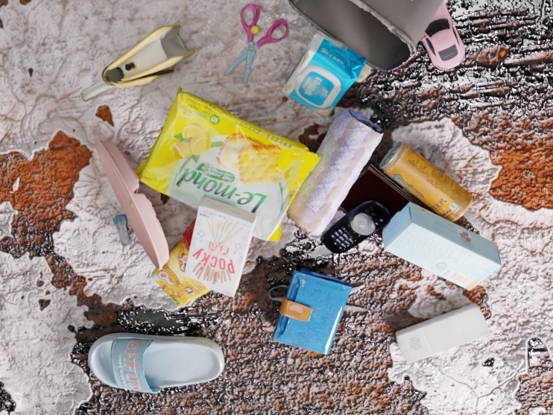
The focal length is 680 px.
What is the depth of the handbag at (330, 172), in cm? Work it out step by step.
Edges: (365, 116), (298, 227)
Real size parallel to the image plane ≈ 20.3 cm
Size in pixels = √((365 - 298)² + (227 - 116)²) = 130 px
Depth = focal length · real size / size in pixels = 680 · 20.3 / 130 = 106.2 cm
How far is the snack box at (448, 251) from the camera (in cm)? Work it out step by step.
Edges: (389, 220), (495, 271)
Real size parallel to the image plane ≈ 18.6 cm
Size in pixels = √((495 - 389)² + (271 - 220)²) = 118 px
Depth = focal length · real size / size in pixels = 680 · 18.6 / 118 = 107.2 cm
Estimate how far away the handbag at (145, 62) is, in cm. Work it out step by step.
Edges: (83, 100), (179, 26)
Real size parallel to the image plane ≈ 19.1 cm
Size in pixels = √((179 - 83)² + (100 - 26)²) = 121 px
Depth = focal length · real size / size in pixels = 680 · 19.1 / 121 = 107.3 cm
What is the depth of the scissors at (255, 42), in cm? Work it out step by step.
Edges: (281, 18), (245, 85)
Real size parallel to the image plane ≈ 12.3 cm
Size in pixels = √((281 - 245)² + (85 - 18)²) = 76 px
Depth = focal length · real size / size in pixels = 680 · 12.3 / 76 = 110.1 cm
